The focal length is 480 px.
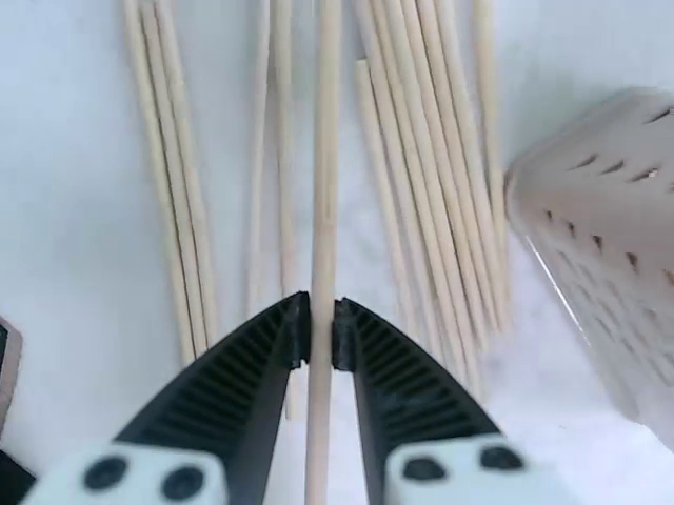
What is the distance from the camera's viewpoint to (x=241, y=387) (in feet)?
0.326

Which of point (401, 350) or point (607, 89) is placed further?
point (607, 89)

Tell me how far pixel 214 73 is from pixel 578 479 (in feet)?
0.832

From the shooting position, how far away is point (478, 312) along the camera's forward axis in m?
0.211

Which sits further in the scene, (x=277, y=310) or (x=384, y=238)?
(x=384, y=238)

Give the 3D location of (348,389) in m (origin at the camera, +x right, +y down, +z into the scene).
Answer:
(0.008, 0.068, 0.223)

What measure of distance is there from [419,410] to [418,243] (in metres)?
0.121

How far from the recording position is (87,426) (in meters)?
0.229

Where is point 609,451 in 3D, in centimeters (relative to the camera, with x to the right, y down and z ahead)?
(13.5, 10.1, 23.2)

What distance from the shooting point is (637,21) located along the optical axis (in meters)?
0.185

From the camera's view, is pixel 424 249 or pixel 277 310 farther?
pixel 424 249

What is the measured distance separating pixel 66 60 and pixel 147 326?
0.114 metres

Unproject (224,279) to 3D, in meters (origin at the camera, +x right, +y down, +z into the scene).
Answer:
(-0.047, 0.015, 0.210)

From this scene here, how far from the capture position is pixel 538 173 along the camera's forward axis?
7.14 inches

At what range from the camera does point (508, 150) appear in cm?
19.7

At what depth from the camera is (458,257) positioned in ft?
0.678

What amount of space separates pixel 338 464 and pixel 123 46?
0.681ft

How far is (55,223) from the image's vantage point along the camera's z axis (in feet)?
0.668

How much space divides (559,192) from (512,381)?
3.99 inches

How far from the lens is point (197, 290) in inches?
8.31
